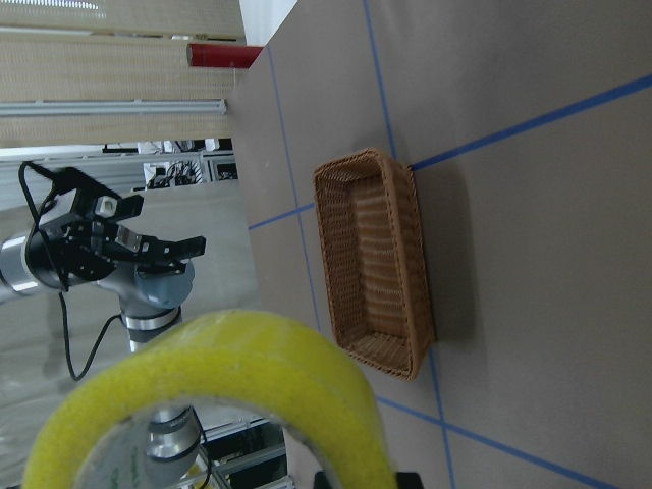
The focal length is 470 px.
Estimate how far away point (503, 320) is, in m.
0.59
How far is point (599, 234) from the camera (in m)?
0.46
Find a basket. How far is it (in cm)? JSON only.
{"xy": [371, 265], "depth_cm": 83.6}
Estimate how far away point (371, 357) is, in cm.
79.2
